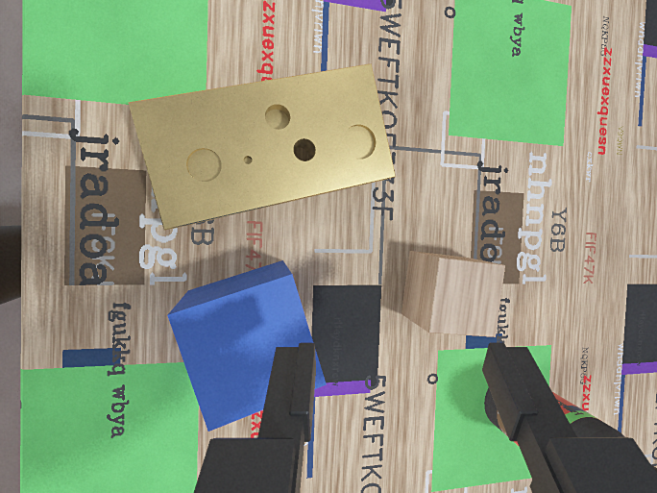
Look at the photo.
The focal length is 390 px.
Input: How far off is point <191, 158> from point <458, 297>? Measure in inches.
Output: 6.5
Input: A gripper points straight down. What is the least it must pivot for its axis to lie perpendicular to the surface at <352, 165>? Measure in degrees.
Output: 0
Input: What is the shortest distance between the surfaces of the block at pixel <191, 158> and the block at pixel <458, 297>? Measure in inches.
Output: 2.0
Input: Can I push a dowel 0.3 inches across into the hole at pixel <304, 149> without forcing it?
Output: Yes
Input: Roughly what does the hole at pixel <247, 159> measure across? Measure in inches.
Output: 0.2
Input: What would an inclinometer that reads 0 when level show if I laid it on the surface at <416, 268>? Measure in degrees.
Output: 90
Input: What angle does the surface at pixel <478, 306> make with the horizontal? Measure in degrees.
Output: 0
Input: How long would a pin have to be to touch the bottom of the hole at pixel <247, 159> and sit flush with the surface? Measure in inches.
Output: 0.3
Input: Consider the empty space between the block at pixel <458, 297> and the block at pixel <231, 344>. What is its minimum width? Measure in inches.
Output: 2.5
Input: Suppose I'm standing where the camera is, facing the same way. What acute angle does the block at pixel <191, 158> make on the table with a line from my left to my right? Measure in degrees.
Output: 14
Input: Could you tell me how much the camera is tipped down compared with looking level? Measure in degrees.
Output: 78
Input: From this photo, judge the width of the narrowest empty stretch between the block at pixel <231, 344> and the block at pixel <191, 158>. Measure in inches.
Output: 1.3
